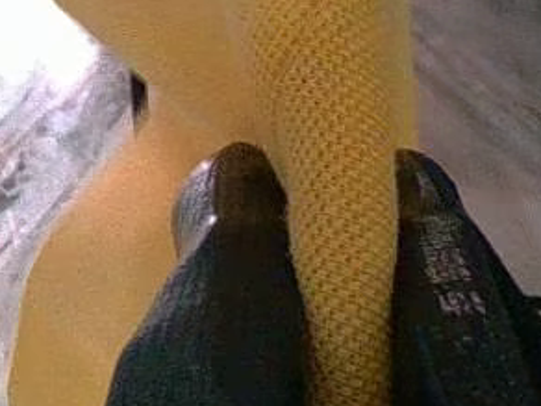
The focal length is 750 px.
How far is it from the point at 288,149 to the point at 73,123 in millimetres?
1017

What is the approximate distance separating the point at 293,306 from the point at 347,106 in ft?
0.059

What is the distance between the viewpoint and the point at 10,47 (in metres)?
1.138

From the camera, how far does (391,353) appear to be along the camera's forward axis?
0.064m

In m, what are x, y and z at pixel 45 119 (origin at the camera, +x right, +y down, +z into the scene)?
(-0.318, -0.118, 1.046)

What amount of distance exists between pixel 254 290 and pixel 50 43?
3.809 ft

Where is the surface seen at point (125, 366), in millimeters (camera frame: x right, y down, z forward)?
(-11, 13, 59)

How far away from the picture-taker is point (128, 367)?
2.31 inches

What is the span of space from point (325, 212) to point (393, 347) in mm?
13

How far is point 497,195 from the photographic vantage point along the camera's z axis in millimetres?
944

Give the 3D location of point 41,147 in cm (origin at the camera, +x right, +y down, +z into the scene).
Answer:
(-31.2, -7.6, 101.4)

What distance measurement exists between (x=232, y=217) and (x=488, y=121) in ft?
3.298

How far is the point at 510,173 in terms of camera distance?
3.163 feet

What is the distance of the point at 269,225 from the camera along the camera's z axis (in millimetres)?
68

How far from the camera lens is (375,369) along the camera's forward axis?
0.209 ft

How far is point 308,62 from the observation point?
66 millimetres

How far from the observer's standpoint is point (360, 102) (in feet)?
0.216
